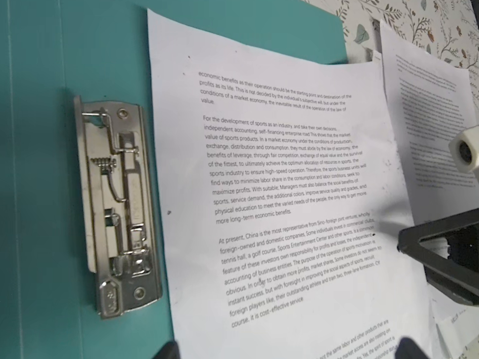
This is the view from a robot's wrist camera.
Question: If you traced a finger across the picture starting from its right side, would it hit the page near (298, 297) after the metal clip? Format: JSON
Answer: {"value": "no"}

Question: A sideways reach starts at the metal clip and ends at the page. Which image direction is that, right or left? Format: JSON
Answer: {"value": "right"}

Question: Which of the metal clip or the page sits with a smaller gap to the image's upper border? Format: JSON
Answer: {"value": "the metal clip"}

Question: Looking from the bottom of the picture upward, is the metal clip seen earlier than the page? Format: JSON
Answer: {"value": "no"}

